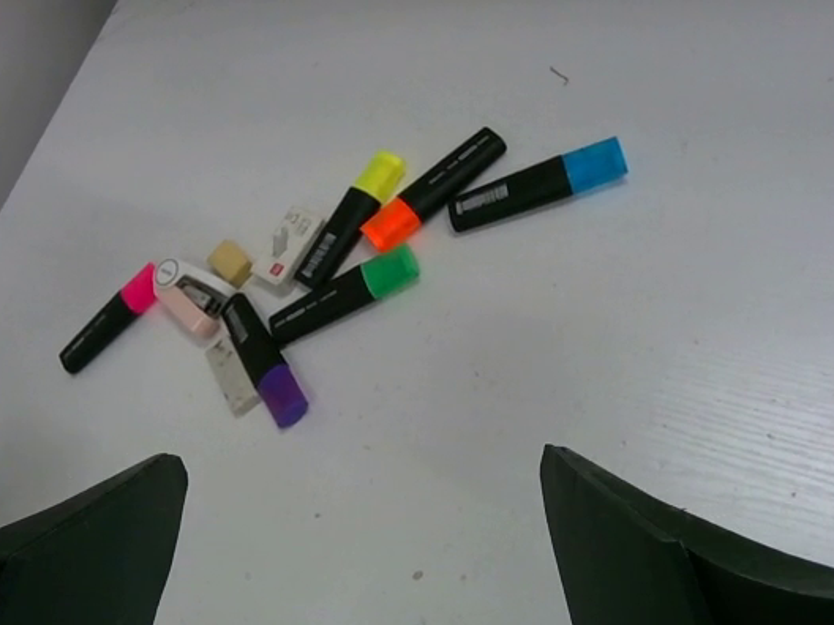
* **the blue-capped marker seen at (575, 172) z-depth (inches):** 14.0
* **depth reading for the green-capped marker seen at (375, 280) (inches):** 15.2
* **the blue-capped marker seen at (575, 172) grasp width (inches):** 1.0
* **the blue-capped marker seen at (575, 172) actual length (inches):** 4.1
